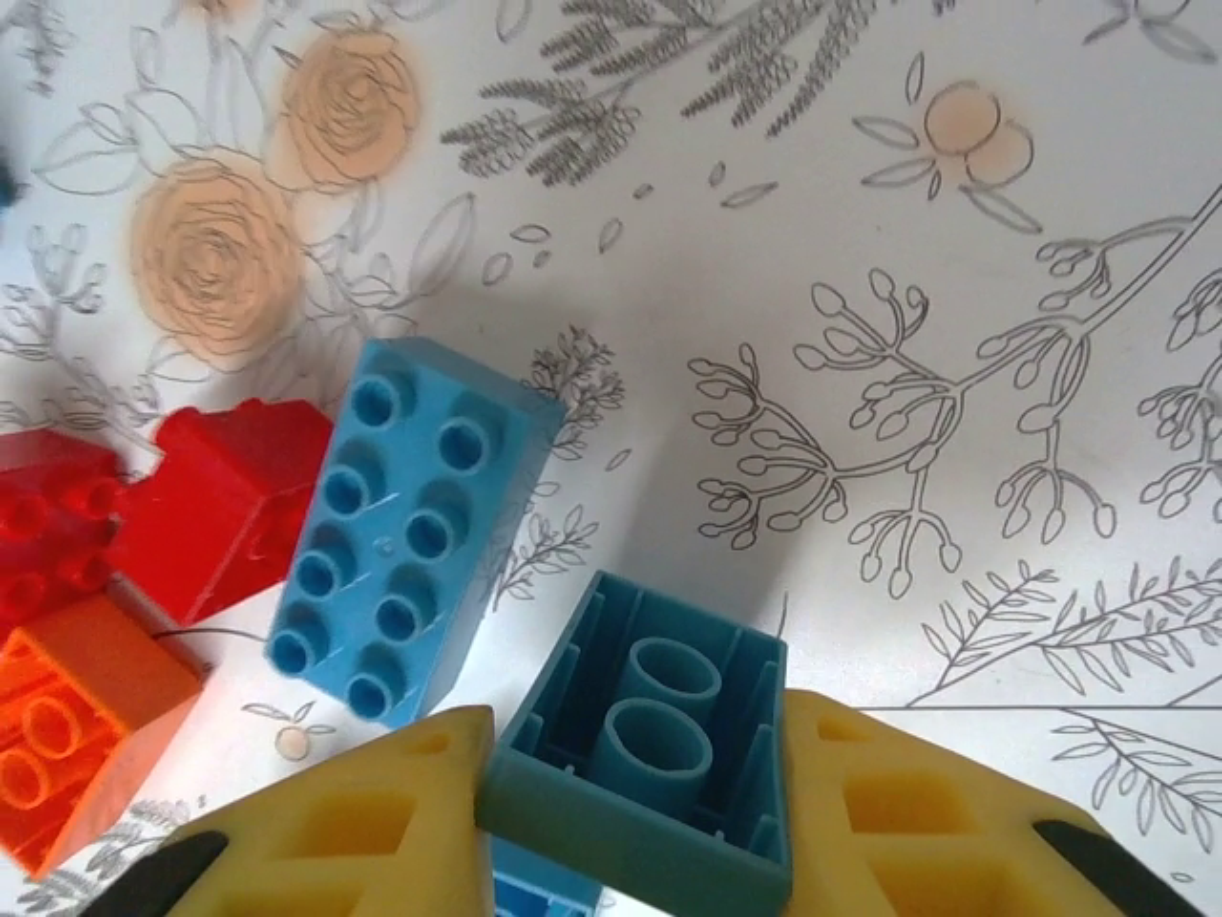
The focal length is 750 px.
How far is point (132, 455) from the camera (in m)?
0.16
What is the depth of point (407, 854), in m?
0.06
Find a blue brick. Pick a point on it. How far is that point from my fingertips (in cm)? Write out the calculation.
Where the fingertips would meet: pixel (626, 742), depth ≈ 9.3 cm
Blue brick: pixel (440, 447), depth ≈ 11.6 cm
Ahead = object depth - fingertip depth = 11.6 - 9.3 = 2.3 cm
Right of the fingertips ≈ -2.9 cm
Down from the fingertips ≈ -3.7 cm
Total distance = √(ahead² + right² + down²) = √(2.3² + (-2.9)² + (-3.7)²) = 5.2 cm
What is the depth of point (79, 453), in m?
0.15
